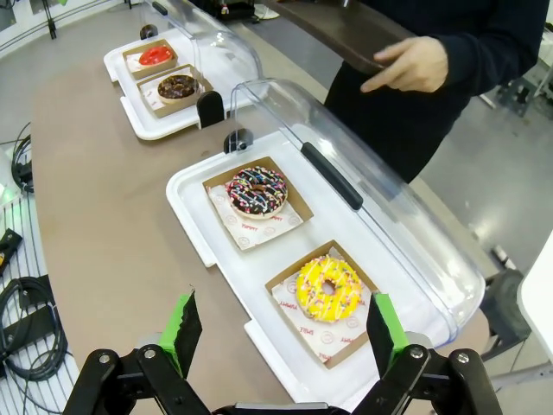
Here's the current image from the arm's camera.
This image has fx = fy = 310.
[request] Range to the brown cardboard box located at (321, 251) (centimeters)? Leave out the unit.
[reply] 45.8
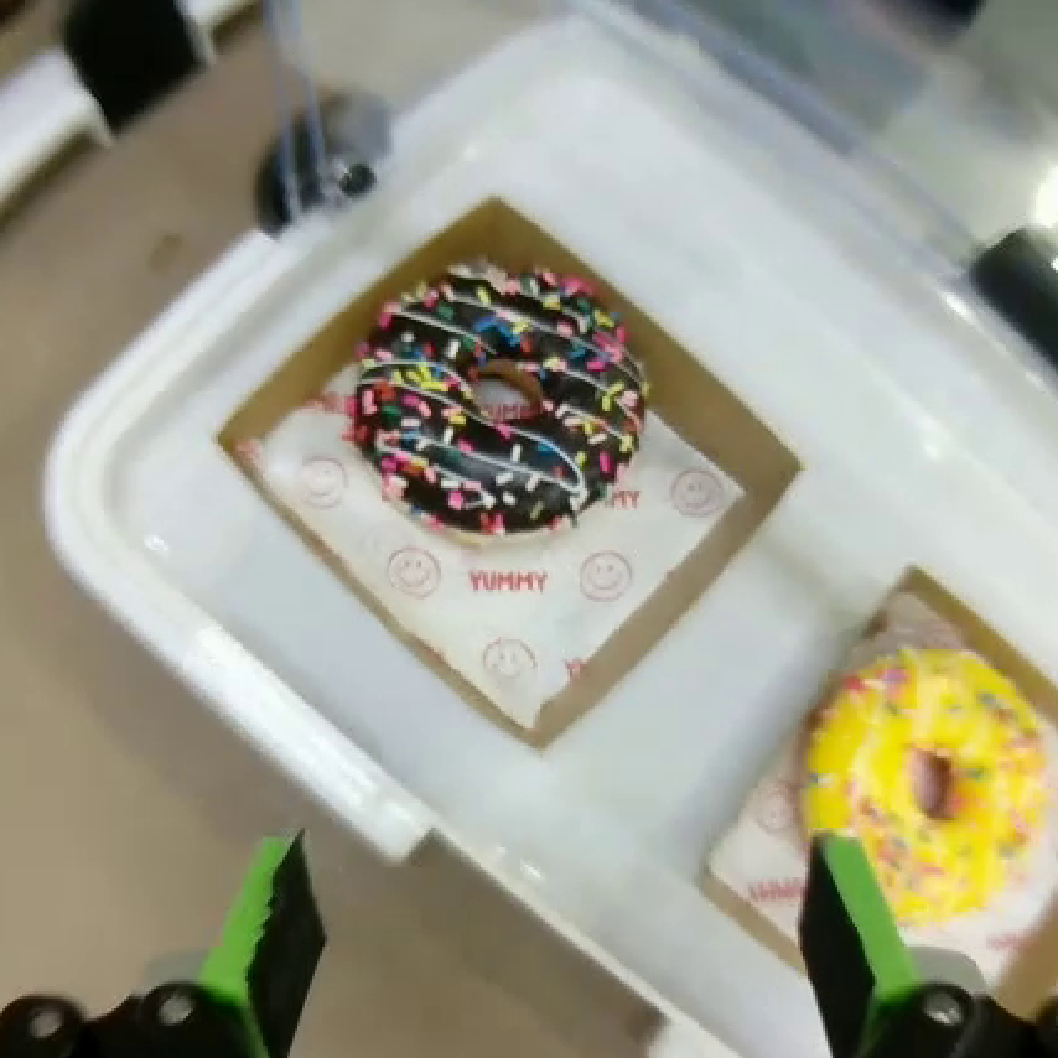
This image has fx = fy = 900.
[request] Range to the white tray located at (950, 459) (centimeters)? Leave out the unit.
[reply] 32.4
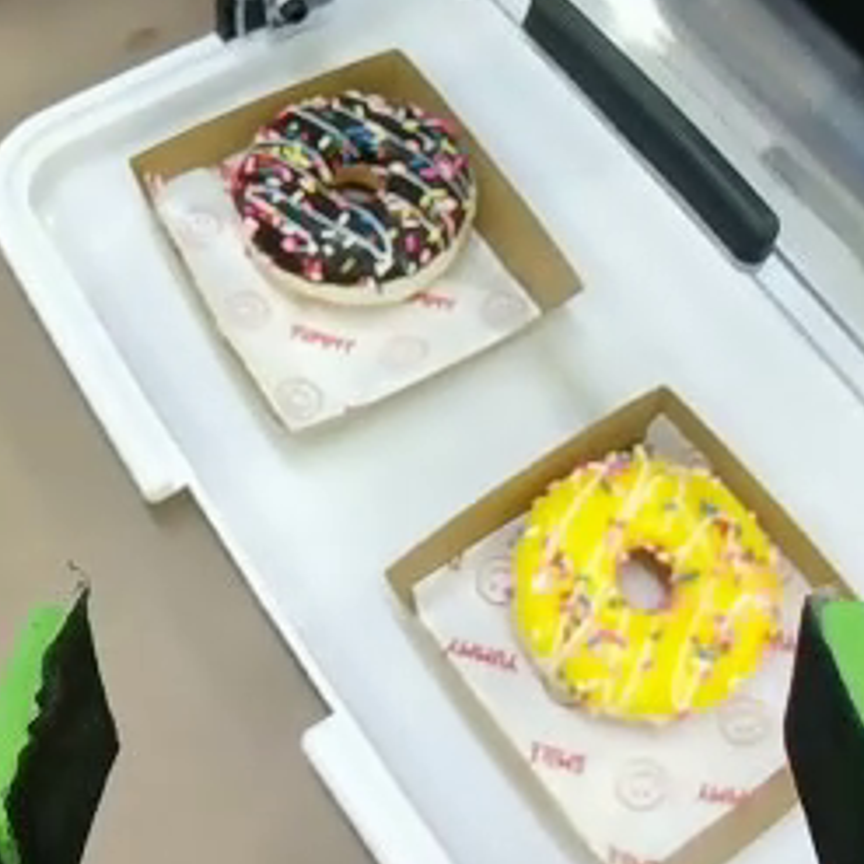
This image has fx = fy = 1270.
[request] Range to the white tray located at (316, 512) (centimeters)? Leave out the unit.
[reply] 45.5
